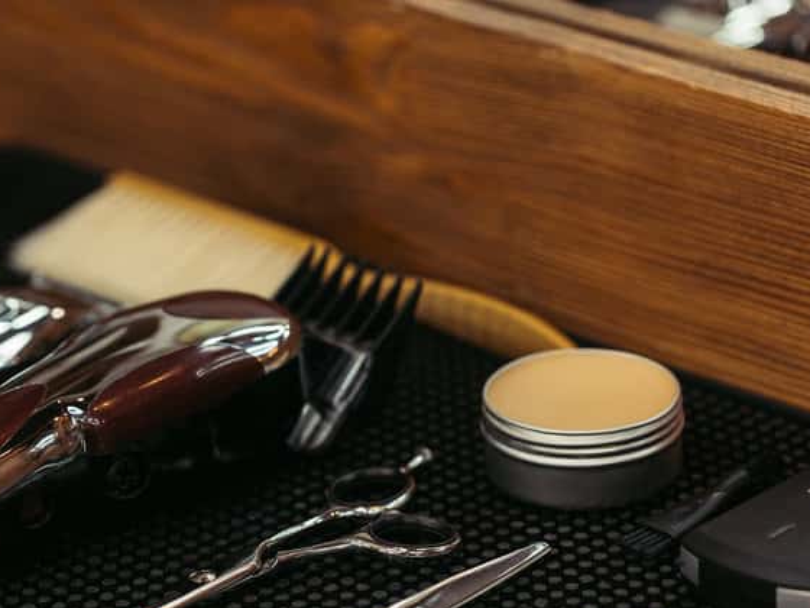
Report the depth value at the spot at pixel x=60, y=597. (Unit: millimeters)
That's 1080 millimeters.
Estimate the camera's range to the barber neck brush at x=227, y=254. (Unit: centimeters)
127 centimeters, roughly.
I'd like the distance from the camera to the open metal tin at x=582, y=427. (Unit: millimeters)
I'd say 1107 millimeters.
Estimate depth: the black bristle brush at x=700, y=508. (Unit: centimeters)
I'd estimate 110 centimeters.
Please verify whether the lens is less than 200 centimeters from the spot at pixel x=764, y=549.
yes
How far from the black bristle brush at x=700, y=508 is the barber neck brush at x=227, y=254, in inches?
Around 10 inches.
